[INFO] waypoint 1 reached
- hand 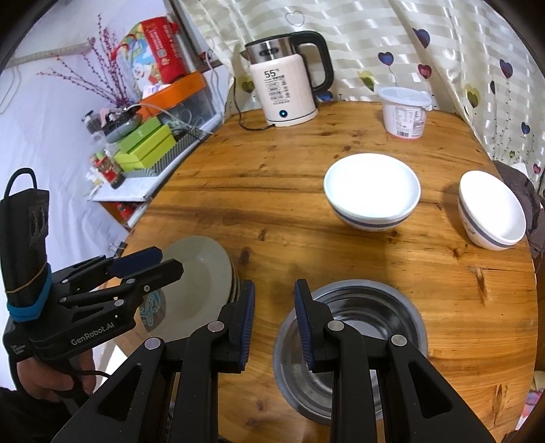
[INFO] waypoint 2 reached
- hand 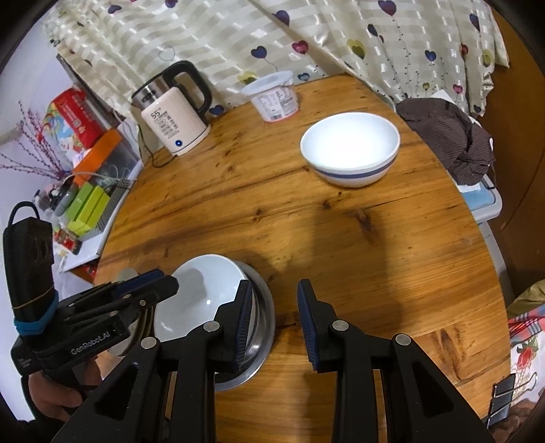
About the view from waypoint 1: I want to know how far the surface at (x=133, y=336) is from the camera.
244 mm
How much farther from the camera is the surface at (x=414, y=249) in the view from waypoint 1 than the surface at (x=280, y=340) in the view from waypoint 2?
28 mm
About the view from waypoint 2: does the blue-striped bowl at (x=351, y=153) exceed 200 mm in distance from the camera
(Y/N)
Y
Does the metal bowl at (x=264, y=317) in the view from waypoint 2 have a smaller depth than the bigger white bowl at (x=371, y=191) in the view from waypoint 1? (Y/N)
Y
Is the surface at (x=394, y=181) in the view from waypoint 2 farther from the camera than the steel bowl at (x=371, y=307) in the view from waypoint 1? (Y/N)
Y
